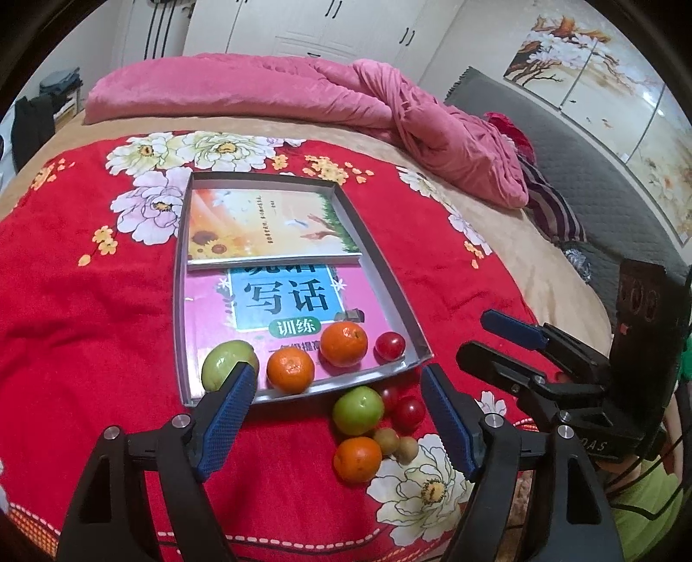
1. If this photo were printed on thin paper and viewed from the printed side, on which side would the green fruit near (227, 357) be: left or right?
Left.
2. Suppose a toss meant for the green fruit near (227, 357) hit the red tomato near (390, 345) instead. Did it go wide to the right or left of the target, as seen by the camera?
Right.
